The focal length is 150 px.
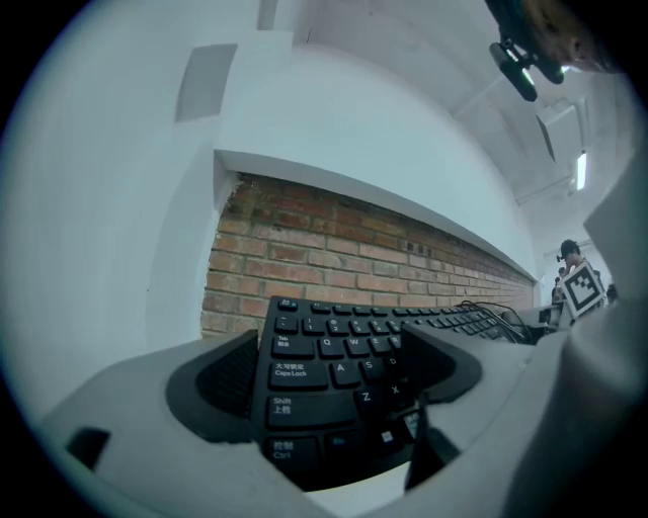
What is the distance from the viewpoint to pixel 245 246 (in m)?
0.460

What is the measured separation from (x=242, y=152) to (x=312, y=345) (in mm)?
504

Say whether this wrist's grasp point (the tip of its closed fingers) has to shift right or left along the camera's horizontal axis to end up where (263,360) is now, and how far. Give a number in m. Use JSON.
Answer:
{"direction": "left", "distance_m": 0.045}

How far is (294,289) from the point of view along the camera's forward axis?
1.560ft

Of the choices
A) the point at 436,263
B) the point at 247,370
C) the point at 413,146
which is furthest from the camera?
the point at 436,263

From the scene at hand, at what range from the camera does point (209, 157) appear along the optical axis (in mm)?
322

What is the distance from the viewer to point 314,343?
92 millimetres

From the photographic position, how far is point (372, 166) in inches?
18.33

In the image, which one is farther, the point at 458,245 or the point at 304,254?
the point at 458,245

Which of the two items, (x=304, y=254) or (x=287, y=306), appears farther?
(x=304, y=254)

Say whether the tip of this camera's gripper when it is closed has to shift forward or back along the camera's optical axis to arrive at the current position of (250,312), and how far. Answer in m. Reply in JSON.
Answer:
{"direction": "forward", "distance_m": 0.315}

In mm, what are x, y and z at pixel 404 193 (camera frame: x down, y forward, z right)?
(-237, 507, 282)

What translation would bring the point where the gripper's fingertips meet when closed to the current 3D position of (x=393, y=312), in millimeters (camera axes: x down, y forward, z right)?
(-7, 11, 48)

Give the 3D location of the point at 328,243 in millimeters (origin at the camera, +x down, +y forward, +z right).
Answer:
(-51, 541, 2)

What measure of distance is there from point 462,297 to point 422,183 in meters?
0.698

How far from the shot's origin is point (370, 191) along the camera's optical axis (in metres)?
0.506

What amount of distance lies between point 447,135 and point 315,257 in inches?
36.06

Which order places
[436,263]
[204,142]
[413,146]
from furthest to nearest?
[436,263], [413,146], [204,142]

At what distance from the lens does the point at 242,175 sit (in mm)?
497

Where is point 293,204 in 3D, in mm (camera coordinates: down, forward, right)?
(-193, 532, -127)

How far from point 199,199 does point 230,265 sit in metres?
0.215

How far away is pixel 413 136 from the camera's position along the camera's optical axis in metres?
0.508

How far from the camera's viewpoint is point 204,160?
0.307 metres

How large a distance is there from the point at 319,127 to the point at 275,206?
304mm

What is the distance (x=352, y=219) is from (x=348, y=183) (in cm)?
15.0

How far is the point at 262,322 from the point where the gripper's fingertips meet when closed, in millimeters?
407

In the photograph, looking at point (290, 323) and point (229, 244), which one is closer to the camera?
point (290, 323)
